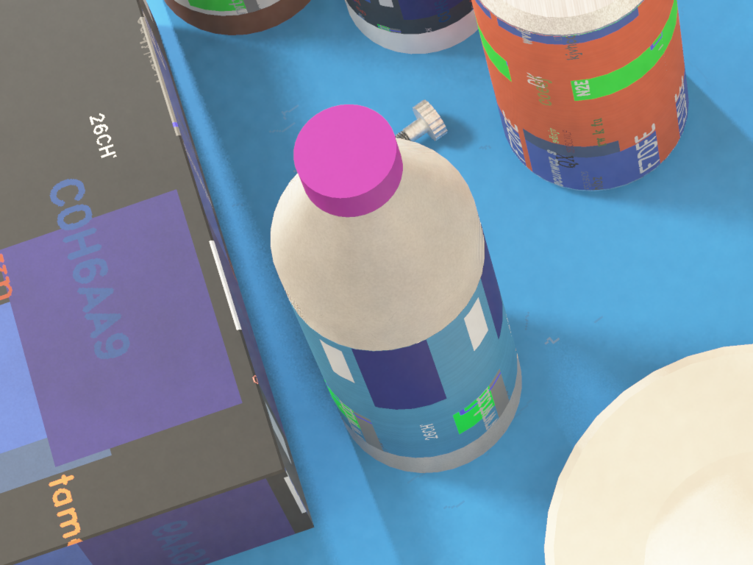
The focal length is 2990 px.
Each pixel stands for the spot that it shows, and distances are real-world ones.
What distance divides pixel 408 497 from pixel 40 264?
0.146 m

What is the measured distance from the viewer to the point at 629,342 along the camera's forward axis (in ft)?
3.339

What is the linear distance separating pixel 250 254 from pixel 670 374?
16.1 cm

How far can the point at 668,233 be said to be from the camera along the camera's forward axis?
40.63 inches

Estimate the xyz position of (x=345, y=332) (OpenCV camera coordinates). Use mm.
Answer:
(-9, 15, 902)

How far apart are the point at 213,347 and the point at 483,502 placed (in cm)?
10.6

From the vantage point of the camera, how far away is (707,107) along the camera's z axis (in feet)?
3.442

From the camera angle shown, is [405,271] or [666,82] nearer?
[405,271]

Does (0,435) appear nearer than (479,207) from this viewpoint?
Yes

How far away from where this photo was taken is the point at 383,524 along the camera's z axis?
1004 mm

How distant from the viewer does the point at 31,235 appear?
3.297 ft

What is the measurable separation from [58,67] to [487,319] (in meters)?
0.191

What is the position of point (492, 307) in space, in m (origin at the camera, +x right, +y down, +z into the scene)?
(0.036, 0.008, 0.941)

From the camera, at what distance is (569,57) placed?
949mm

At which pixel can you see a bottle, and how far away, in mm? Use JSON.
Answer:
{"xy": [395, 293], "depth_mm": 888}

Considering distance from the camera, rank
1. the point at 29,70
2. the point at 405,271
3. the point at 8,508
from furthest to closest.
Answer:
the point at 29,70 → the point at 8,508 → the point at 405,271

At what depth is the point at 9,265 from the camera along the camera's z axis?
39.43 inches

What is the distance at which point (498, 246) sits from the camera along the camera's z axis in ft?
3.411
